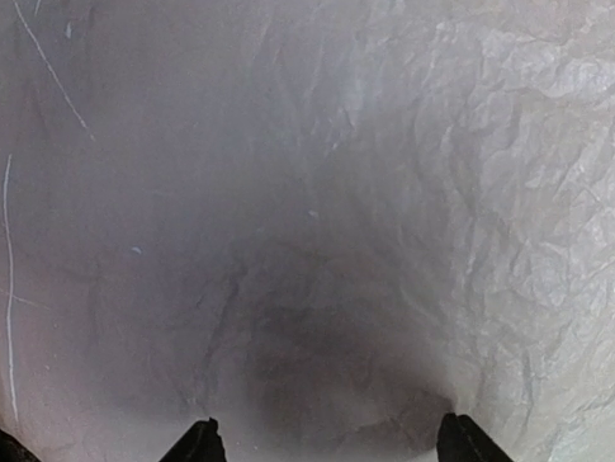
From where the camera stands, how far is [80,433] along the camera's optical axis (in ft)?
0.409

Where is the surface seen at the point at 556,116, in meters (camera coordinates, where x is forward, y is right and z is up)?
(0.080, 0.053, 0.024)

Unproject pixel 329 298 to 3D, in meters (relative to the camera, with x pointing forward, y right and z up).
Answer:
(0.097, 0.005, -0.015)

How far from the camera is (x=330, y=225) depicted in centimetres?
9.4

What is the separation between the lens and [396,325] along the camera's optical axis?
95 mm

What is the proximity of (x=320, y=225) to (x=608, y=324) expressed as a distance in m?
0.073

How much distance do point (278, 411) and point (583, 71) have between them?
0.358 feet

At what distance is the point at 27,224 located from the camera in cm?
11.3

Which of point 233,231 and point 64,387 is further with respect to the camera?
point 64,387

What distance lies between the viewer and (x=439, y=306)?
9.2cm

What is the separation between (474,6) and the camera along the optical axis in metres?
0.080

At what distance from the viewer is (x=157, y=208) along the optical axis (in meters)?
0.102

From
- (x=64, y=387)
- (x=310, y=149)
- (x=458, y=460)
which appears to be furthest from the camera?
(x=64, y=387)

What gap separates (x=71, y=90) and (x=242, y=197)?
0.059 meters

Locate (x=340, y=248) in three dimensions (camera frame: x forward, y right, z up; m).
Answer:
(0.094, 0.007, -0.004)

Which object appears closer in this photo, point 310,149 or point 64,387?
point 310,149

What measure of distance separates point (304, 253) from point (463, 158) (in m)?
0.040

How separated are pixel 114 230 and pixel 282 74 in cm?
5.8

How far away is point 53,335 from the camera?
0.118 m

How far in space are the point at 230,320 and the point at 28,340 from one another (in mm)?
78

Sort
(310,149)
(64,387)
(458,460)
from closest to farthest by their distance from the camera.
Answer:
1. (458,460)
2. (310,149)
3. (64,387)

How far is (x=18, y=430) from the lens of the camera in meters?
0.135

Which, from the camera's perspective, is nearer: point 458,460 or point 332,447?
point 458,460
